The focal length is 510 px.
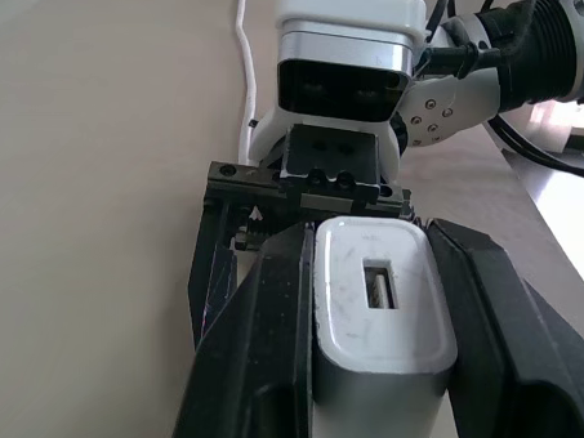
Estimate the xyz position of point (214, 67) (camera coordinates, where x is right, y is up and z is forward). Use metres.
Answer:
(-0.065, 0.129, 0.432)

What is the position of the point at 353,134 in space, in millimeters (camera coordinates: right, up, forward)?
(23, 31, 187)

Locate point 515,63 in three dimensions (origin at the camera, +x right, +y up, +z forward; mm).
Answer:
(113, 79, 250)

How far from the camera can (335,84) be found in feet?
0.535

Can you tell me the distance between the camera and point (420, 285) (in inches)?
3.38

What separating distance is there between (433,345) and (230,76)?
378mm

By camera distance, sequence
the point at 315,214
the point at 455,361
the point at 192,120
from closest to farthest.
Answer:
1. the point at 455,361
2. the point at 315,214
3. the point at 192,120

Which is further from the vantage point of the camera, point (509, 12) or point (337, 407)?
point (509, 12)

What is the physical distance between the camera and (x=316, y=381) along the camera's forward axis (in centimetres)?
7.8

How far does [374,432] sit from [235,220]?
0.116 meters

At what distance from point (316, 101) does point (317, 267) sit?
9.8 cm

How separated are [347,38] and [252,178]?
0.197 feet

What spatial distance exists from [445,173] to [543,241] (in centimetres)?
7.7

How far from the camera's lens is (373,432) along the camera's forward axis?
0.082 metres

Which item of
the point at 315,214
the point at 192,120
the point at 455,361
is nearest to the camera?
the point at 455,361

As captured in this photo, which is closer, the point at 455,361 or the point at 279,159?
the point at 455,361

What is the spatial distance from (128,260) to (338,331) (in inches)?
7.23

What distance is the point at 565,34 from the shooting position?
9.41 inches

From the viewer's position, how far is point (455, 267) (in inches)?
3.13

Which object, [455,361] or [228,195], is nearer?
[455,361]

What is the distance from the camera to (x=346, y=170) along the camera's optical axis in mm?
175

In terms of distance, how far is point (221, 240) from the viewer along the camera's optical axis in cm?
18.1

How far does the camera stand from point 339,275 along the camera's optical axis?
0.087 m
